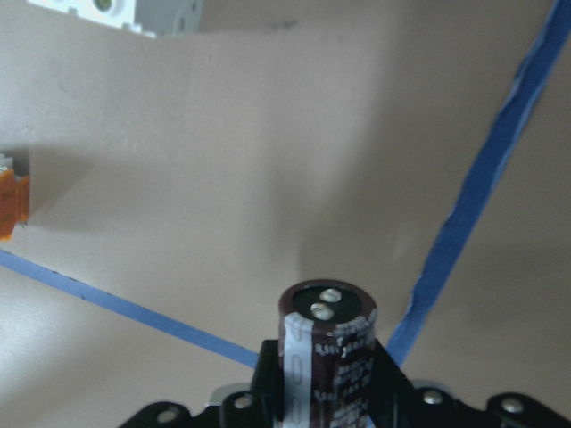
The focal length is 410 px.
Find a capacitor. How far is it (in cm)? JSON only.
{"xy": [327, 316], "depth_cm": 11.9}
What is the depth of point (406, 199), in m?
0.155
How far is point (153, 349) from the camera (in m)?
0.211
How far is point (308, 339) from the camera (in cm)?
11.4
